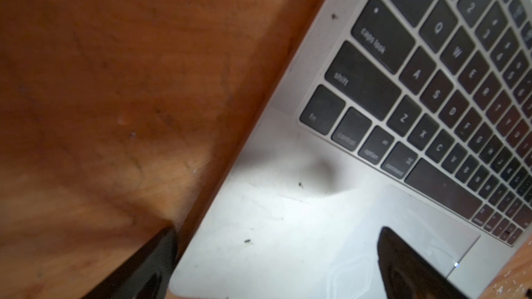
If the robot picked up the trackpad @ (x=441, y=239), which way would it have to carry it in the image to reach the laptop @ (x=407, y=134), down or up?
up
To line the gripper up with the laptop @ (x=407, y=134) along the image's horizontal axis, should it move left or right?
right
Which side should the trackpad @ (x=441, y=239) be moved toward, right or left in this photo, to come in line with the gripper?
left
